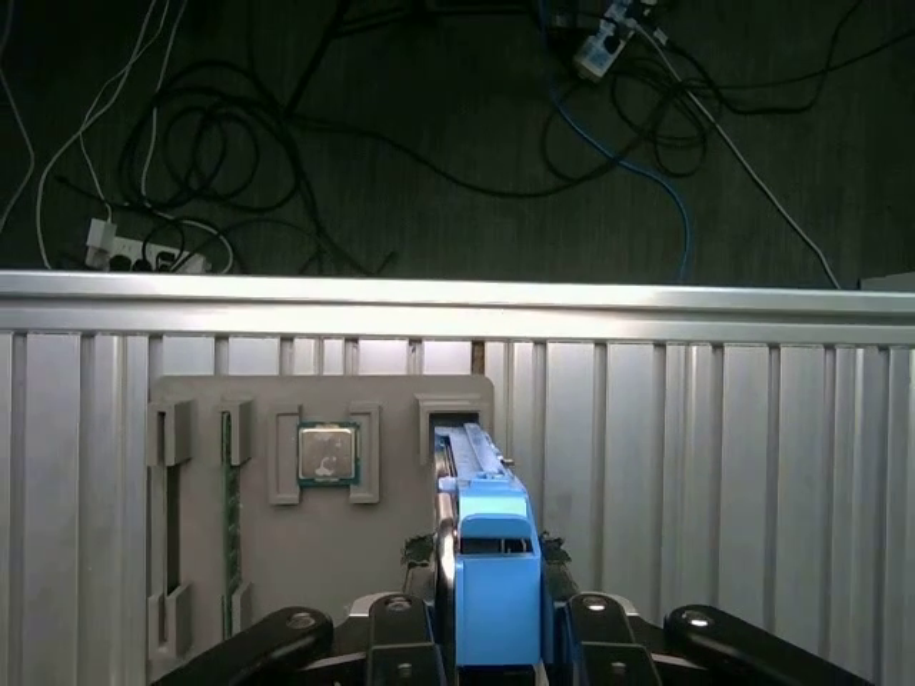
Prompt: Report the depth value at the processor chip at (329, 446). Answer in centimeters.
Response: ~33.1 cm.

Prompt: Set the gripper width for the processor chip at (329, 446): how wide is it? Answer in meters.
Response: ~0.033 m.

